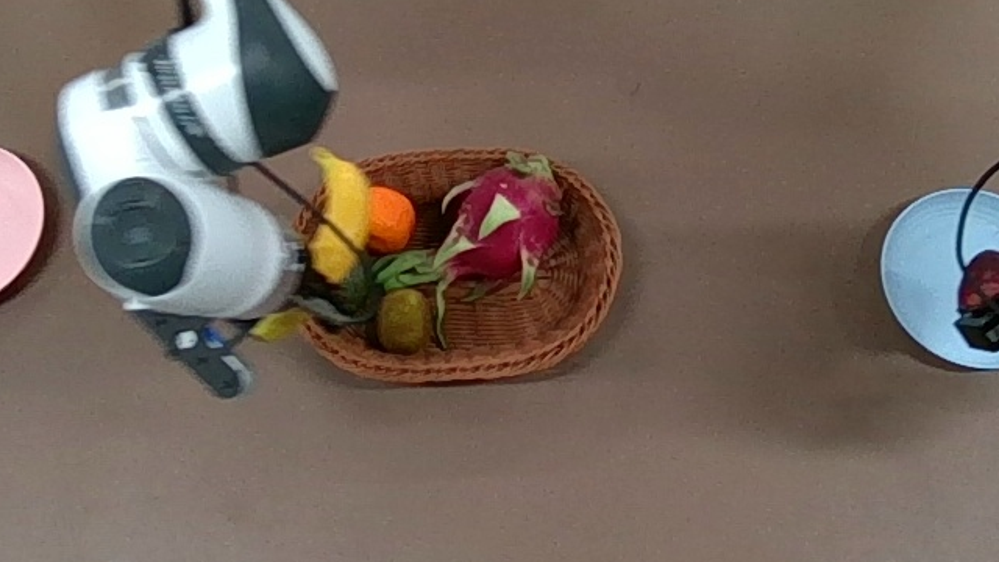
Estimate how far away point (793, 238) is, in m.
1.13
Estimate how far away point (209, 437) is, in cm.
106.7
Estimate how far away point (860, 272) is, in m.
1.11
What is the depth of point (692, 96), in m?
1.19
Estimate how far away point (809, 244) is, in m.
1.12
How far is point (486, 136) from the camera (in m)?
1.18
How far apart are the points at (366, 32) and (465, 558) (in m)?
0.61
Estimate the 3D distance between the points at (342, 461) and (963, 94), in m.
0.81
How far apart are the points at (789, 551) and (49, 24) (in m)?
1.03
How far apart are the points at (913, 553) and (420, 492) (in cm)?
48.9
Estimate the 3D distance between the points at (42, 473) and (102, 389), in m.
0.10
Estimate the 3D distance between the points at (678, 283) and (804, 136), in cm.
23.2
